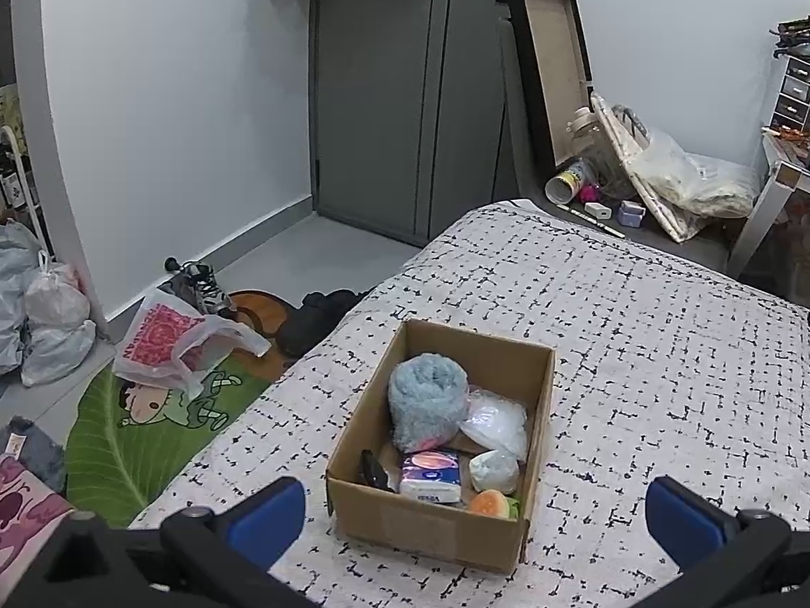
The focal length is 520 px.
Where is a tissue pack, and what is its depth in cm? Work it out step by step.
Location: (431, 476)
Edges: (401, 473), (460, 480)
Apparent size = √((460 - 401)² + (480 - 473)²) = 59 px
Real size ≈ 5.1 cm
Distance from the camera = focal length · real size / apparent size = 520 · 5.1 / 59 = 44.9 cm
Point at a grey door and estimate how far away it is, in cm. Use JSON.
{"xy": [414, 87], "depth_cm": 140.9}
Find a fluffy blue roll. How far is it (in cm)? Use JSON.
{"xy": [428, 398], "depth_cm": 46.7}
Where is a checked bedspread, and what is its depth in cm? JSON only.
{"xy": [658, 346], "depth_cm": 66.1}
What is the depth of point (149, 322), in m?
1.102
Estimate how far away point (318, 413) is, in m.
0.524
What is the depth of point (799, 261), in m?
1.019
